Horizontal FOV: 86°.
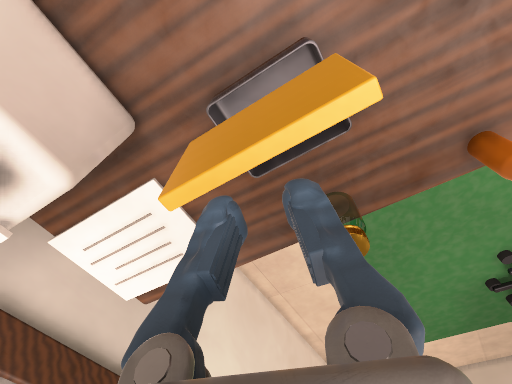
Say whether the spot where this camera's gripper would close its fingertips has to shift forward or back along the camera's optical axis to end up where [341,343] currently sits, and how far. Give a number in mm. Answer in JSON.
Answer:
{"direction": "back", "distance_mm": 64}

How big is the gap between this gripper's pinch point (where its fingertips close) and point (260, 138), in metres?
0.060

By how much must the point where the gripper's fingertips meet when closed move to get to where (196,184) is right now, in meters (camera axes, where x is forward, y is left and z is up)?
(0.060, 0.043, 0.013)

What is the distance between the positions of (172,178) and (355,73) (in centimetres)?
14.3

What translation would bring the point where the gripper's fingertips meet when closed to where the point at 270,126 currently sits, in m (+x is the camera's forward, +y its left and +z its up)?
(0.052, -0.006, 0.049)

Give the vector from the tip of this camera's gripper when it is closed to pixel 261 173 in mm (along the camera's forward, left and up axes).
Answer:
(270, -4, 34)

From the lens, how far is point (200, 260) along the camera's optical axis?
94mm

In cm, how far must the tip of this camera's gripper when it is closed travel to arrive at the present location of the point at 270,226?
38.9

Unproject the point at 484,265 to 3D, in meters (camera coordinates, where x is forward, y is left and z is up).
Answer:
(1.563, -1.294, -0.416)

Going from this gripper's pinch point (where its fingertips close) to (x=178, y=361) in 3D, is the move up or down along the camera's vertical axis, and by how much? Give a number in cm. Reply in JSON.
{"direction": "down", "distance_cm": 3.3}

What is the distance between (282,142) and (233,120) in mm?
91

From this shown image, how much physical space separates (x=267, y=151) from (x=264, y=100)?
0.085 meters

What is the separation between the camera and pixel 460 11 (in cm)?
32.0

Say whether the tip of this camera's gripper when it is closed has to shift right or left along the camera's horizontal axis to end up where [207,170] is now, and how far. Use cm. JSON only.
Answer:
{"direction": "left", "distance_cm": 3.5}

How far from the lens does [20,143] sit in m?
0.238

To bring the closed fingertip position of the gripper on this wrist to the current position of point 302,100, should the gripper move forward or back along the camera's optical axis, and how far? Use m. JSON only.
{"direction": "forward", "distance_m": 0.056}

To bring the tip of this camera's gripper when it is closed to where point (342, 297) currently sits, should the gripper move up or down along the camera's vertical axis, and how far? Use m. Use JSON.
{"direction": "down", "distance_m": 0.020}

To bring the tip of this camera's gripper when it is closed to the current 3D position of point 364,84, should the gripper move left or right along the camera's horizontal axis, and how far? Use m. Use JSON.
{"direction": "right", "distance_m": 0.054}

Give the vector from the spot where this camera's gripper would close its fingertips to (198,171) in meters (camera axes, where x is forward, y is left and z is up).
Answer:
(0.063, 0.042, 0.021)

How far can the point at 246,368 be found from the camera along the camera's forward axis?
4.272 ft
